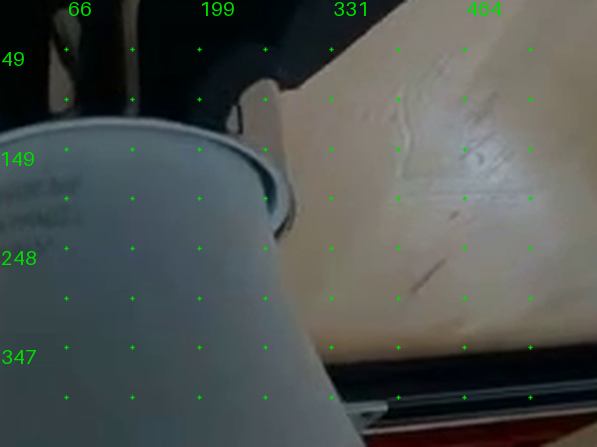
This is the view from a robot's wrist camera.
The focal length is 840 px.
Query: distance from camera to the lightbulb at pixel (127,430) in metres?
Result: The depth is 0.058 metres.
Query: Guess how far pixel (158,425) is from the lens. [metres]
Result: I'd say 0.059 metres.
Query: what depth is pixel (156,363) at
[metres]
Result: Looks like 0.062 metres.
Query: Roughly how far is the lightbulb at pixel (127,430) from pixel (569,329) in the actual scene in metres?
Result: Roughly 0.415 metres.
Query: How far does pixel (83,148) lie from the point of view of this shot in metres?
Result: I'd estimate 0.073 metres.
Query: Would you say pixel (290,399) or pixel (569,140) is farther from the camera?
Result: It's pixel (569,140).
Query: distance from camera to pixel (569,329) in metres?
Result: Pixel (569,329) sits about 0.444 metres away.
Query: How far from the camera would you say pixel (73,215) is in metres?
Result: Close to 0.070 metres.
